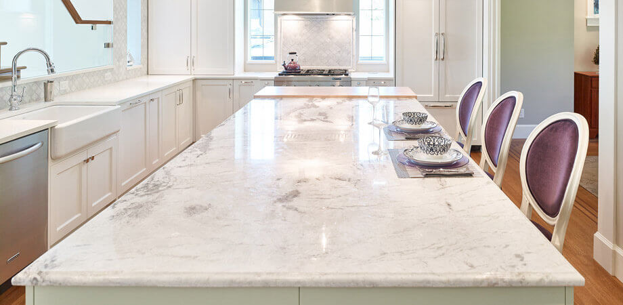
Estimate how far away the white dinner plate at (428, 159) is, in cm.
188.7
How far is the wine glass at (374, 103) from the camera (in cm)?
248.0
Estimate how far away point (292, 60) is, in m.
6.414
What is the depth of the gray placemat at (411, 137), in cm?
241.6
